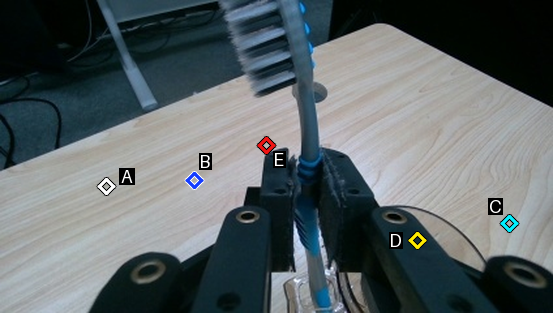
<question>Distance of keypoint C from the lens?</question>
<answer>around 27.3 cm</answer>
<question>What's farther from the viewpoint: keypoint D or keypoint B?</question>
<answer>keypoint B</answer>
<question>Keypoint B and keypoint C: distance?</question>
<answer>around 31.7 cm</answer>
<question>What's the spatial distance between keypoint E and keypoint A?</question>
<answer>around 17.6 cm</answer>
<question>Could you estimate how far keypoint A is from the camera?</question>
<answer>around 29.1 cm</answer>
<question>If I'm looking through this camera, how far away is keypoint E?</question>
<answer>around 33.1 cm</answer>
